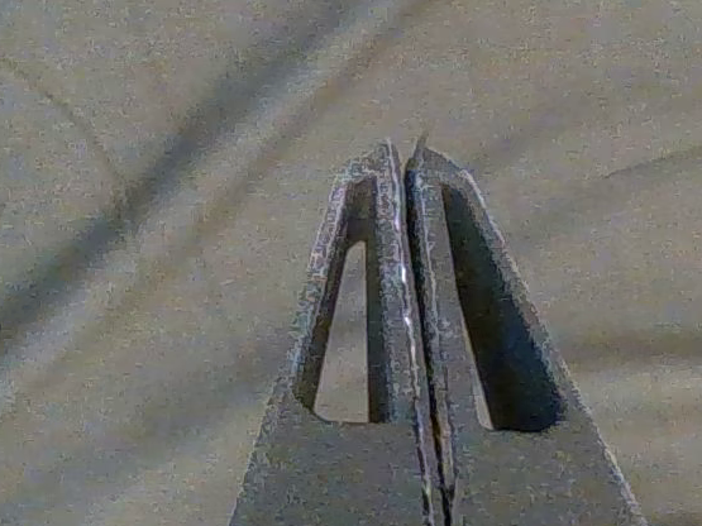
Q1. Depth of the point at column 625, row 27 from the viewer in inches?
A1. It's roughly 9.4 inches from the lens.

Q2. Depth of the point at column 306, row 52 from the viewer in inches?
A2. It's roughly 8.4 inches from the lens.

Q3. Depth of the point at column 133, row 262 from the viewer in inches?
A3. It's roughly 8.3 inches from the lens.

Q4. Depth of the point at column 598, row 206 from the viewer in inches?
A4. It's roughly 9.5 inches from the lens.

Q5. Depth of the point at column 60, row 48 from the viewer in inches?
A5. It's roughly 7.8 inches from the lens.

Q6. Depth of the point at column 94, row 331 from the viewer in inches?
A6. It's roughly 8.3 inches from the lens.

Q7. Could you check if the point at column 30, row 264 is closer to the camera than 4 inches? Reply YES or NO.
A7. NO.

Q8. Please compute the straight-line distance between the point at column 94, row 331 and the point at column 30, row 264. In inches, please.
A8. That's roughly 0.9 inches.

